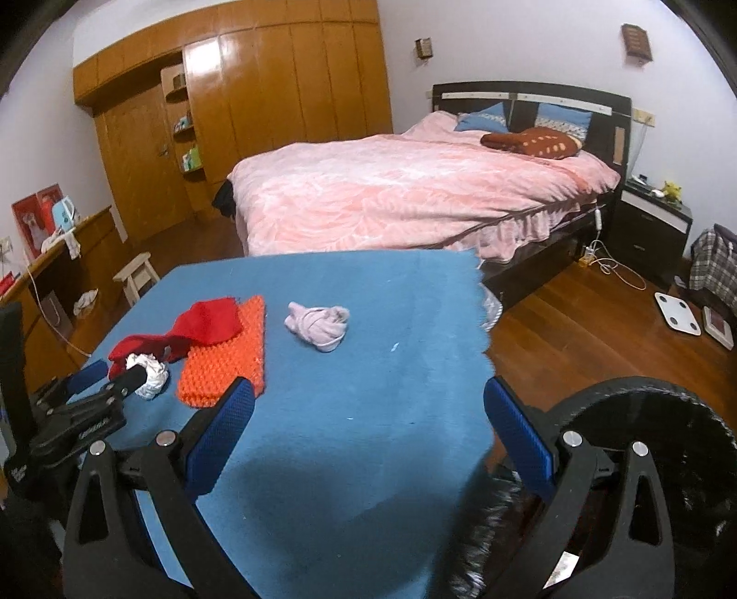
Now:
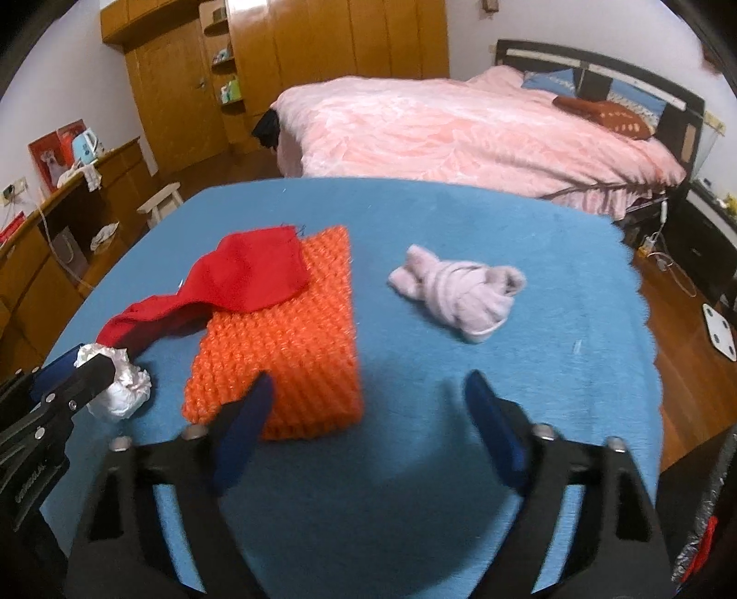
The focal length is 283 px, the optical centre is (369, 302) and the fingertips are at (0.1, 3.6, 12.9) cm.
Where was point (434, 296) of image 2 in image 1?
[299, 329]
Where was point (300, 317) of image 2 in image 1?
[236, 346]
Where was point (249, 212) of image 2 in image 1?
[209, 288]
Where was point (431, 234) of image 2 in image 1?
[318, 291]
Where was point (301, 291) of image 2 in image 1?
[237, 333]
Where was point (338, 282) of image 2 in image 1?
[255, 327]
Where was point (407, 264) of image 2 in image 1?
[291, 313]
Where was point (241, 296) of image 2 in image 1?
[205, 336]
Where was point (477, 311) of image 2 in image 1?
[319, 333]
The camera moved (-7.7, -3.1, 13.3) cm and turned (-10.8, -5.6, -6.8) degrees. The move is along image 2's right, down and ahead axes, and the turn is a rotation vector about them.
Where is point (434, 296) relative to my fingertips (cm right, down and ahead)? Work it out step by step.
Same point in image 1: (299, 329)
Lens distortion: small
Corrected for the turn = (299, 329) rotated by (10.8, 5.6, 6.8) degrees = (328, 269)
Shift in x = 328 - 434 = -106 px
Pixels from centre = 328 - 369 = -41 px
Depth = (focal length * move right - pixels from centre * move ahead) / shift = (283 * (-7.7) - (-41) * 13.3) / (-106) = (-2179.1 - (-545.3)) / (-106) = -1633.8 / (-106) = 15.4 cm
Right of the camera = (x - centre x) * depth / focal length = (434 - 369) * 15.4 / 283 = 3.5 cm
Down from the camera = (y - centre y) * depth / focal length = (296 - 302) * 15.4 / 283 = -0.3 cm
Offset = (right, down, depth) - fingertips = (3.5, -0.3, 15.4) - (0.1, 3.6, 12.9) = (3.4, -3.9, 2.5) cm
Between the fingers? no
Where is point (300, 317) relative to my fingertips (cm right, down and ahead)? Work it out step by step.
Same point in image 1: (236, 346)
Lens distortion: too large to triangulate
Depth ~ 15.5 cm
Right of the camera = (x - centre x) * depth / focal length = (300 - 369) * 15.5 / 283 = -3.8 cm
Down from the camera = (y - centre y) * depth / focal length = (317 - 302) * 15.5 / 283 = 0.8 cm
Offset = (right, down, depth) - fingertips = (-3.8, 0.8, 15.5) - (0.1, 3.6, 12.9) = (-3.9, -2.8, 2.6) cm
Between the fingers? no
